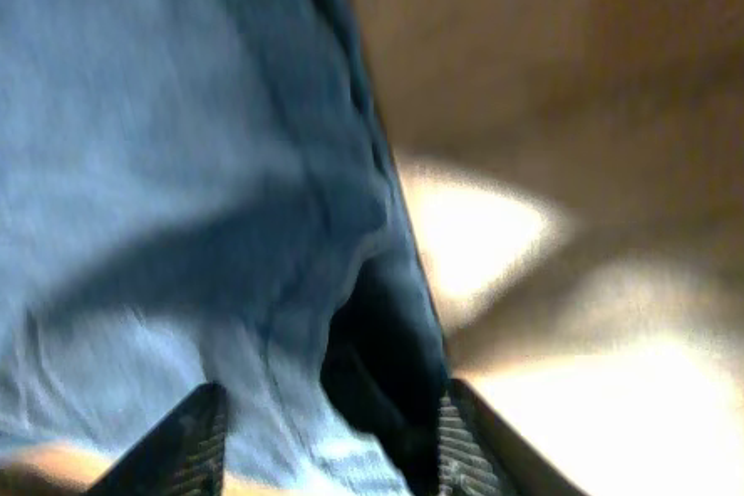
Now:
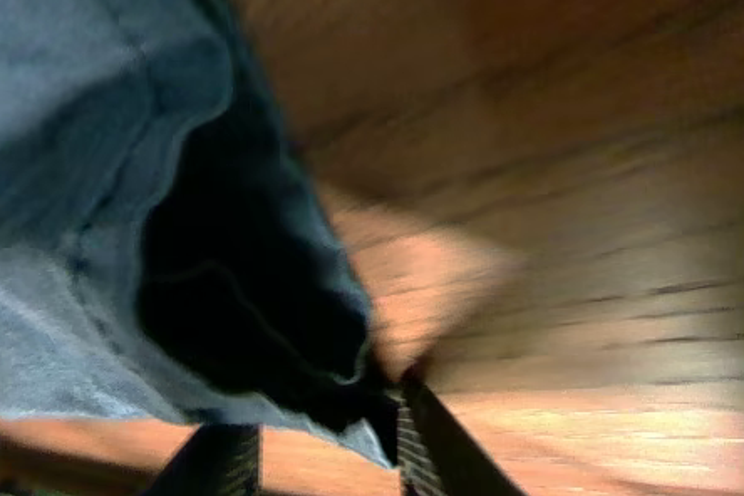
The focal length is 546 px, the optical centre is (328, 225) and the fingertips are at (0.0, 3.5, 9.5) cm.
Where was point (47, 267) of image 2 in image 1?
[236, 330]
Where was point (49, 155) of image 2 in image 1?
[208, 243]
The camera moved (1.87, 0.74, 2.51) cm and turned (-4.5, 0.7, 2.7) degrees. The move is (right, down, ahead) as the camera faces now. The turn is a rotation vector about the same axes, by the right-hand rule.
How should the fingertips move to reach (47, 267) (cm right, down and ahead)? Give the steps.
In image 1: (236, 330)
Lens distortion: small
Corrected for the turn = (236, 330) rotated by (4.5, -0.7, -2.7) degrees = (234, 291)
Parallax in x = 234 − 47 = 187 px
Pixels from centre = 234 − 328 = -94 px
Depth = (focal length × move right − pixels from centre × move ahead) ÷ parallax = (546 × 1.87 − (-94) × 2.51) ÷ 187 = (1021.02 − (-235.94)) ÷ 187 = 1256.96 ÷ 187 = 6.7 cm
Right of the camera = (x − centre x) × depth ÷ focal length = (47 − 328) × 6.7 ÷ 546 = -3.4 cm
Down from the camera = (y − centre y) × depth ÷ focal length = (267 − 225) × 6.7 ÷ 546 = 0.5 cm
Offset = (right, down, depth) − fingertips = (-3.4, 0.5, 6.7) − (0.0, 3.5, 9.5) = (-3.4, -3.0, -2.8) cm
Is that point where the fingertips would close? no
